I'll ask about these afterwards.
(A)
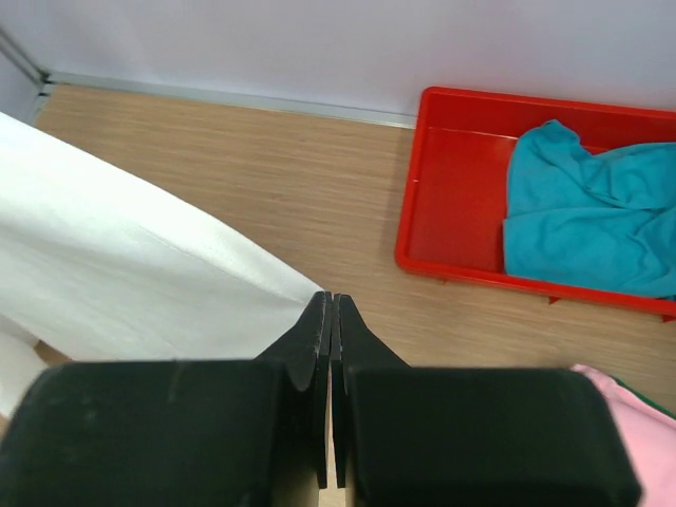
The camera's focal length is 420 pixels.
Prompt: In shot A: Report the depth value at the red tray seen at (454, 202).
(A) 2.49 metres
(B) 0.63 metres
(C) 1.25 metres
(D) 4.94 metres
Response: (B)

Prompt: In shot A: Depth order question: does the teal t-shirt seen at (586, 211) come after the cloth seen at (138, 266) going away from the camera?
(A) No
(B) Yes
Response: (B)

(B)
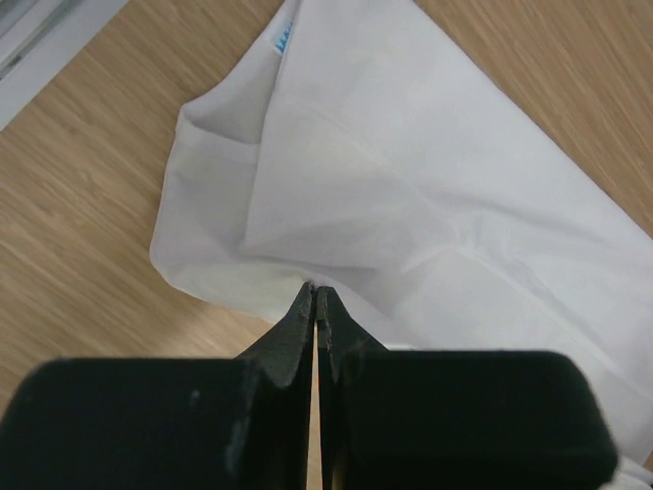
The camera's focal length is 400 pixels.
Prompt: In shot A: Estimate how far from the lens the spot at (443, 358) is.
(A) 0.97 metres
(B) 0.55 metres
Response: (B)

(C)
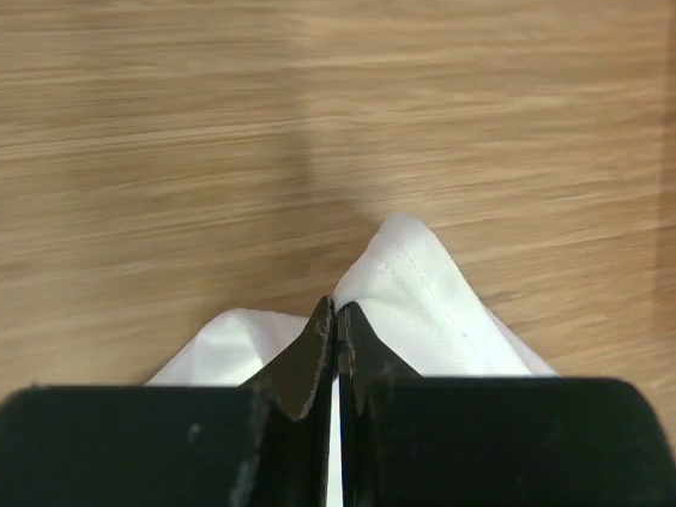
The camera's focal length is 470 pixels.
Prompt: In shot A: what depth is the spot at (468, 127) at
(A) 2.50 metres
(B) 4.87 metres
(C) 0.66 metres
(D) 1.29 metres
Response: (C)

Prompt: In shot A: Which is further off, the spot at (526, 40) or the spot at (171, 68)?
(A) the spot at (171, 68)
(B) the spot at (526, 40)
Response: (A)

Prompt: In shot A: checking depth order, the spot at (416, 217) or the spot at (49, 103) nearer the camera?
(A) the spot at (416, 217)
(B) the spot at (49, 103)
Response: (A)

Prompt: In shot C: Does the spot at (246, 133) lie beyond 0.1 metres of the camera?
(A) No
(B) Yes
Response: (B)

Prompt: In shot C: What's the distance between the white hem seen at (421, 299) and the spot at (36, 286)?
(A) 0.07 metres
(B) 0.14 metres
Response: (B)

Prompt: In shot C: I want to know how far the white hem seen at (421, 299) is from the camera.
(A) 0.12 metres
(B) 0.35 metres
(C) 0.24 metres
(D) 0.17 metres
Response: (D)

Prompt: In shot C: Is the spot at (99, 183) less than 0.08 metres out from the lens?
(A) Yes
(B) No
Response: (B)

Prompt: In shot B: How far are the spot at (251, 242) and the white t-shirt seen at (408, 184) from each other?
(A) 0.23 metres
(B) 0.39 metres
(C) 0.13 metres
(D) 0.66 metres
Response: (C)

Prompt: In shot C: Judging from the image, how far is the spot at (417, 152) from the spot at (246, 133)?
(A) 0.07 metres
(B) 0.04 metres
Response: (A)

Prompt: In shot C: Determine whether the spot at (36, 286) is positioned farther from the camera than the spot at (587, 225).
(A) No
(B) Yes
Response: (A)

